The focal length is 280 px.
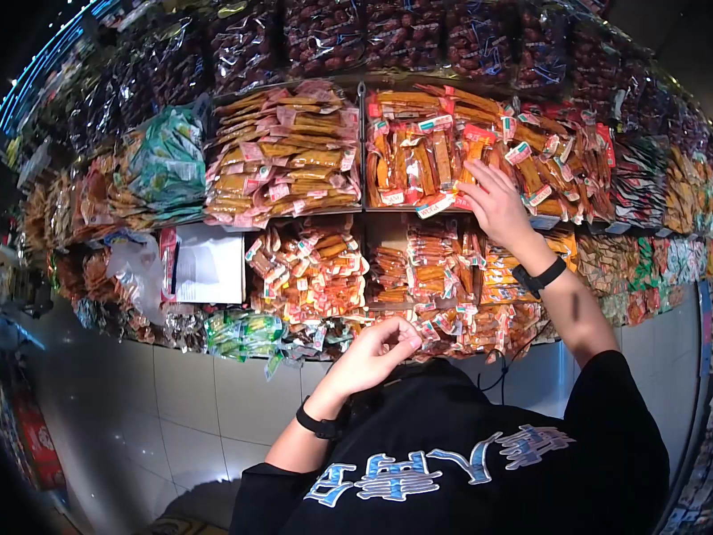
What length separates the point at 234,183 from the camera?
44.4 cm

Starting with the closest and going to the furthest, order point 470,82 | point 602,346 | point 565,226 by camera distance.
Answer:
point 602,346, point 470,82, point 565,226

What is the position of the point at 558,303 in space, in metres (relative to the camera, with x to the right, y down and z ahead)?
(0.302, 0.056, 0.331)

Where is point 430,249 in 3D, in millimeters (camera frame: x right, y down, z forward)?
(192, -46, 697)

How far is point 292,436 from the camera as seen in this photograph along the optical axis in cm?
33.0

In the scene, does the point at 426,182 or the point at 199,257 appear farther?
the point at 199,257

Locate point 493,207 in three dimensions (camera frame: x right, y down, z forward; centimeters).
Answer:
(20.3, -9.1, 36.5)

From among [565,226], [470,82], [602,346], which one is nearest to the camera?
[602,346]

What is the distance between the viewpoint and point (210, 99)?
1.353 feet

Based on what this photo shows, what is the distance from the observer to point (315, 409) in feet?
1.087

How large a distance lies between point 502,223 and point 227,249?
23.31 inches

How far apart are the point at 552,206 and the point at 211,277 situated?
788 mm

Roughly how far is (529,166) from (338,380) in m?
0.478

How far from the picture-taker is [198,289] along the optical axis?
24.55 inches

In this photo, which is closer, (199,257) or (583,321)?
(583,321)

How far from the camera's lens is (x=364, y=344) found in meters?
0.338

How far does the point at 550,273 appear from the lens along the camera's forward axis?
1.120ft

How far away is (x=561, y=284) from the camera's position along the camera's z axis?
32.9cm

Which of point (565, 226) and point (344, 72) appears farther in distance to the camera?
point (565, 226)

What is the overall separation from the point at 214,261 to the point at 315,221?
0.284 metres

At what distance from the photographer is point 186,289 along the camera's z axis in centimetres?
62.6

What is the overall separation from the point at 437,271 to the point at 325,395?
45.8 cm

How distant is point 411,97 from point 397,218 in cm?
42.1
